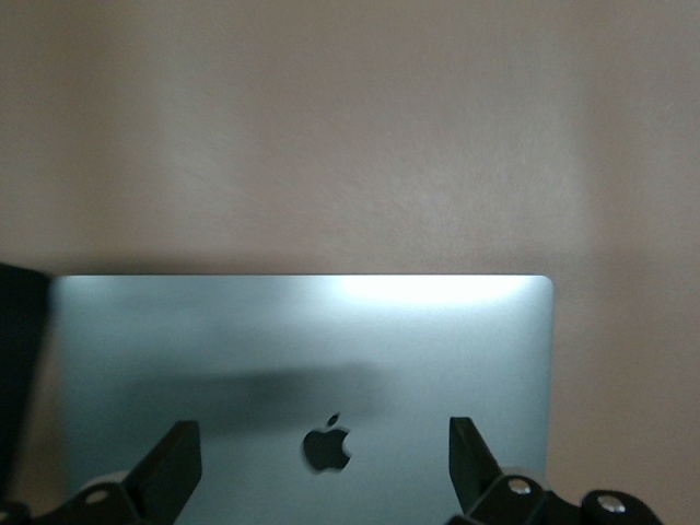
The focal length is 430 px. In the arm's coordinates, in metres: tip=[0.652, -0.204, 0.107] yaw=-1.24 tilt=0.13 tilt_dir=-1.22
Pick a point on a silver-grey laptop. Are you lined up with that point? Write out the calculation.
Silver-grey laptop: pixel (288, 365)
Going straight down, the gripper lands at: (315, 352)
Error right in the image ≈ -0.017 m
Error up in the image ≈ -0.008 m
Image right, in the arm's axes = (cos(yaw), sin(yaw)) = (cos(-1.24), sin(-1.24)) = (0.325, -0.946)
Image up, in the arm's axes = (-sin(yaw), cos(yaw)) = (0.946, 0.325)
Move = error right * image right + error up * image up = -0.017 * (0.325, -0.946) + (-0.008) * (0.946, 0.325) = (-0.013, 0.013) m
New position = tip + move = (0.652, -0.204) + (-0.013, 0.013) = (0.639, -0.191) m
Distance to move = sqrt((-0.013)^2 + 0.013^2) = 0.018 m
Lined up (within 0.02 m)? 0.018 < 0.02, so yes
